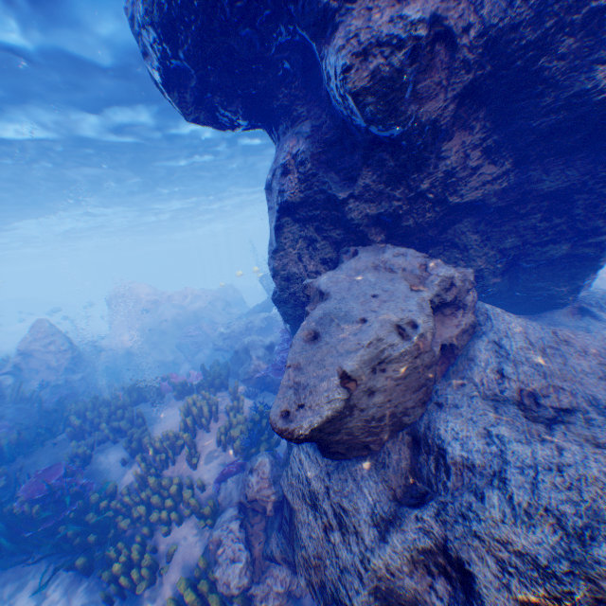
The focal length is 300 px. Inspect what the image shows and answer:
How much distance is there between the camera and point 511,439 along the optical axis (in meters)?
3.18

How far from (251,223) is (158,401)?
57117 millimetres

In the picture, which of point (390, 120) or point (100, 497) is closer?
point (390, 120)

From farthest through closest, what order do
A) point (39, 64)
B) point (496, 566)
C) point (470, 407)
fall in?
point (39, 64)
point (470, 407)
point (496, 566)

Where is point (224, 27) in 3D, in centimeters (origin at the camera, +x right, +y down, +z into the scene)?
(-103, -361, 398)

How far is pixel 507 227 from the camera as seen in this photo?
5.18 metres

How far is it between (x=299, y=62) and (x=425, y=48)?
86.9 inches

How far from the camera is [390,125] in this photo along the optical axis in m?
3.90

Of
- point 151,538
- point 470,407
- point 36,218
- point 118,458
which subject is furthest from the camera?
point 36,218

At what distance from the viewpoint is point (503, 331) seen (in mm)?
4875

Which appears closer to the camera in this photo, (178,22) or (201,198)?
(178,22)

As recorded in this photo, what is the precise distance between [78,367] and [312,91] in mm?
17475

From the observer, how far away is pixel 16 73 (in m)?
9.53

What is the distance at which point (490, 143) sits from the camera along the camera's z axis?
4348 millimetres

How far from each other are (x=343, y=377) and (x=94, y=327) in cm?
4747

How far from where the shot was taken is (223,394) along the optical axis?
1009cm

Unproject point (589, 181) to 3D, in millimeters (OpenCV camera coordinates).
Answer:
(4095, -1740, 4332)

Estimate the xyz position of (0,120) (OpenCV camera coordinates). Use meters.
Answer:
(-11.80, -7.11, 11.82)

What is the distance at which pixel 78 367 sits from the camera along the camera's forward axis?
15.8m

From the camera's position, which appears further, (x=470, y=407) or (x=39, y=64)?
(x=39, y=64)

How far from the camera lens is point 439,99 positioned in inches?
147

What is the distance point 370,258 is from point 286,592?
18.5ft

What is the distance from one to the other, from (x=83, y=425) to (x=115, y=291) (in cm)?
1888
